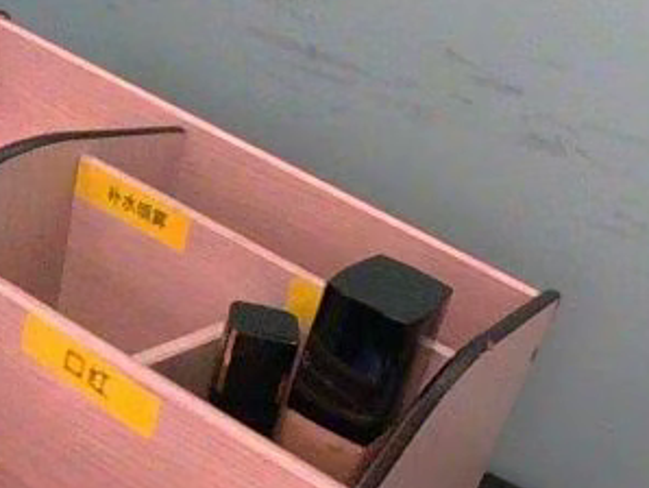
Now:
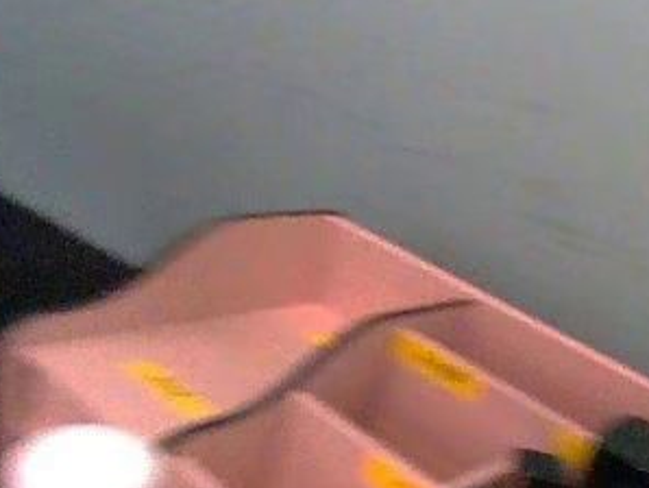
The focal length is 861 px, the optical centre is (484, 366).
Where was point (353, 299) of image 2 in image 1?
[25, 128]
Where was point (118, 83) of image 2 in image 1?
out of view
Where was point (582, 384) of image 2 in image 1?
[326, 231]
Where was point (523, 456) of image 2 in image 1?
[240, 312]
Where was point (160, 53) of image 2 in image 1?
out of view
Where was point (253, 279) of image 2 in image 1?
out of view
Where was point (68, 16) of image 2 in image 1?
out of view
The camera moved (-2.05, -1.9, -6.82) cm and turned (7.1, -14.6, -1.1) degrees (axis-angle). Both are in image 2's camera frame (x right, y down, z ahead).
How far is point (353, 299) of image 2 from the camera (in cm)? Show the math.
Match in image 1: (25, 128)
Lens distortion: small
With the camera's turn undone = (25, 128) rotated by (-7.1, 14.6, 1.1) degrees = (289, 250)
Disparity in x = 289 - 353 = -64 px
Pixels from centre = 289 - 484 = -195 px
Depth = (focal length × move right - pixels from centre × move ahead) / disparity = (861 × (-2.05) - (-195) × (-6.82)) / (-64) = (-1765.05 - 1329.9) / (-64) = -3094.95 / (-64) = 48.4 cm
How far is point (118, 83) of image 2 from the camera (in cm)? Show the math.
Match in image 1: out of view, so can't triangulate
Estimated depth ≈ 66.0 cm
